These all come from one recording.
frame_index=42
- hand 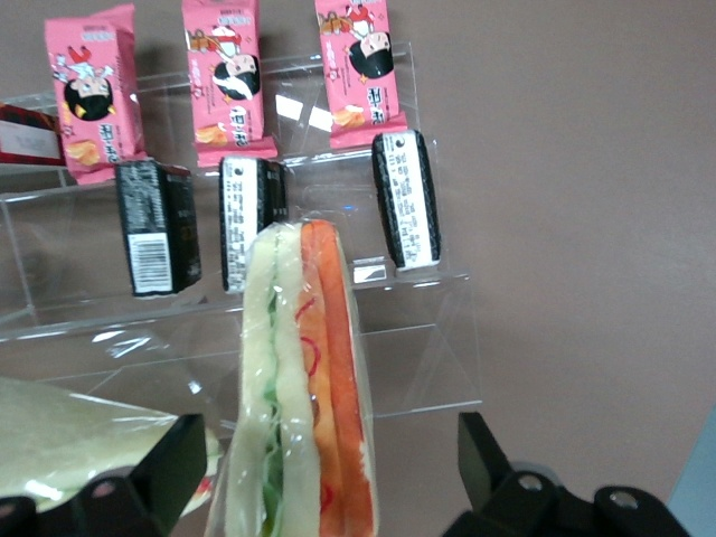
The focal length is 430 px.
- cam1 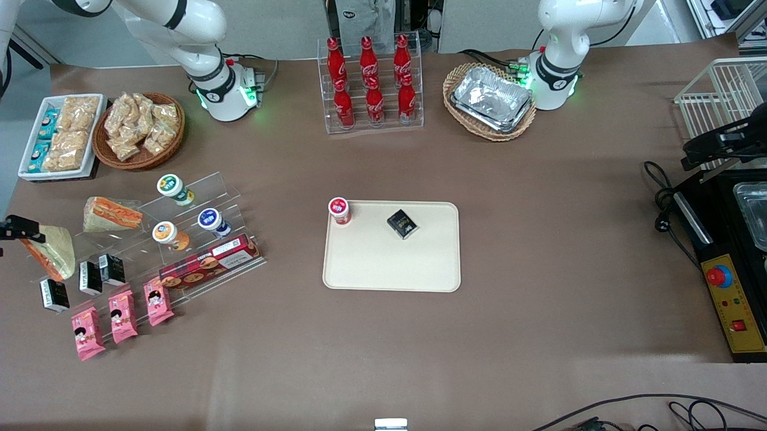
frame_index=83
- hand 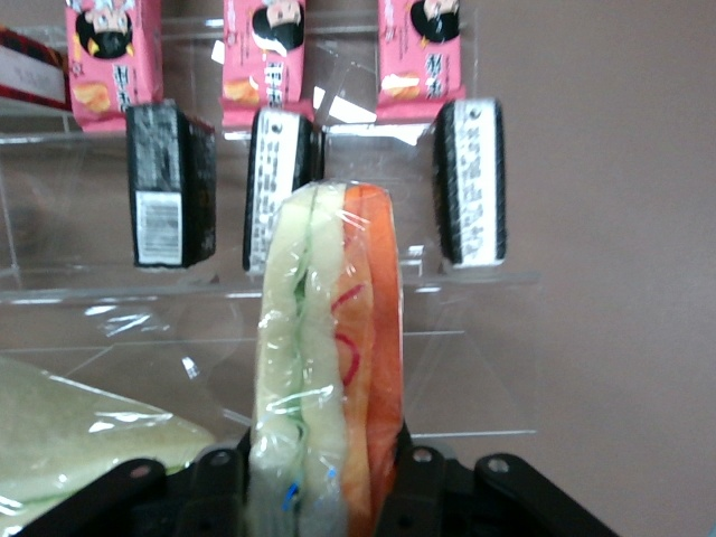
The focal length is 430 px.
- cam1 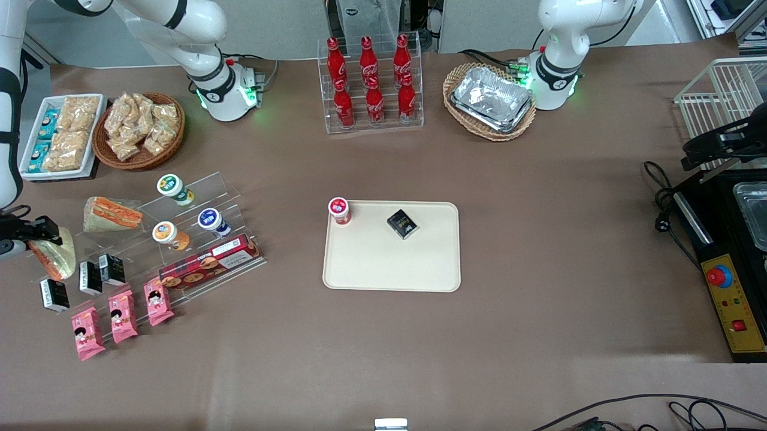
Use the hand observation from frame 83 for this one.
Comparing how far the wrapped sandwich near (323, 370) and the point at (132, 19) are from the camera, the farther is the point at (132, 19).
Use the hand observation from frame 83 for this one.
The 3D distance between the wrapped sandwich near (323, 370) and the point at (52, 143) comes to 326 mm.
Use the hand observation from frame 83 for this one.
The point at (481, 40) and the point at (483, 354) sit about 241 mm from each other.
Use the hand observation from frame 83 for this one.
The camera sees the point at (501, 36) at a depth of 315 mm.
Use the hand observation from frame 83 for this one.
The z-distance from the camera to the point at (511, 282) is 343 mm.
